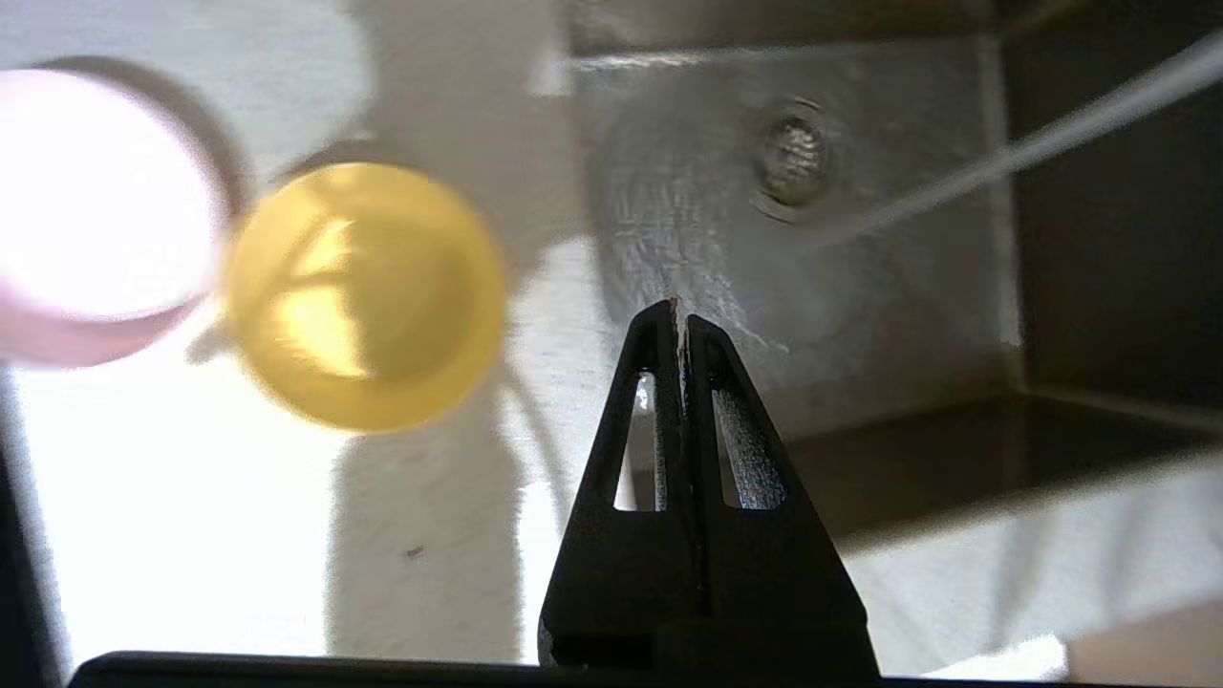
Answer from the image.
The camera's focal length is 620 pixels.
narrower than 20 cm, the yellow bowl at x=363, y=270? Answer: Yes
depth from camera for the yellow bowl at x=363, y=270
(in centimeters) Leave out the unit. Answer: 31.8
